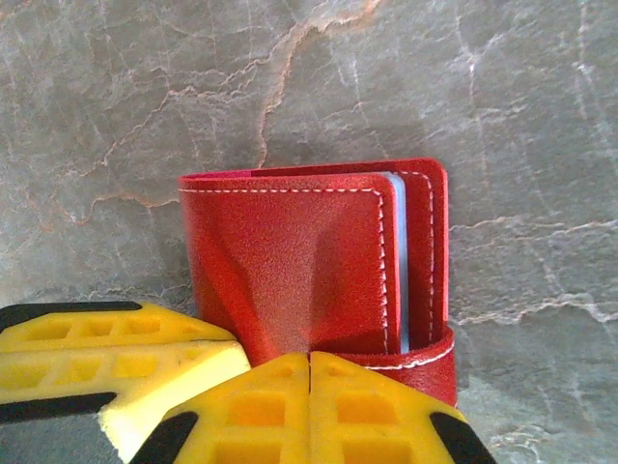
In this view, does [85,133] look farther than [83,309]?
Yes

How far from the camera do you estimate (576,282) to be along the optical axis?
0.268 feet

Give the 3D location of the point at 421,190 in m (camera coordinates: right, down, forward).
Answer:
(0.025, -0.009, 0.086)

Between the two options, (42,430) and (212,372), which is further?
(212,372)

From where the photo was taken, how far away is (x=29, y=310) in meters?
0.112

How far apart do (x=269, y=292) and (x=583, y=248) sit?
7.3cm

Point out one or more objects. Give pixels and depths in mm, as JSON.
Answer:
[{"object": "card", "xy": [400, 261], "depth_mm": 86}]

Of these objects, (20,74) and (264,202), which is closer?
(264,202)

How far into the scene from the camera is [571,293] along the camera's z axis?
0.271 feet

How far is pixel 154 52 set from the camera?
13.2cm

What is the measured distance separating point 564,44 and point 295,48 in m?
0.064

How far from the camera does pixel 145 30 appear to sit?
0.132 m

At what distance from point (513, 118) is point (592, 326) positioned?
49 mm

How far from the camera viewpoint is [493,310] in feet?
0.300

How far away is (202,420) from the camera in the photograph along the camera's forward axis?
0.062 meters

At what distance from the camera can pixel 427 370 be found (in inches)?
3.43

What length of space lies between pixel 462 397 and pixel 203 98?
119 millimetres

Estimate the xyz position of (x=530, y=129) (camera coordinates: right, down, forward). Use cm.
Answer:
(4.7, -2.2, 8.1)
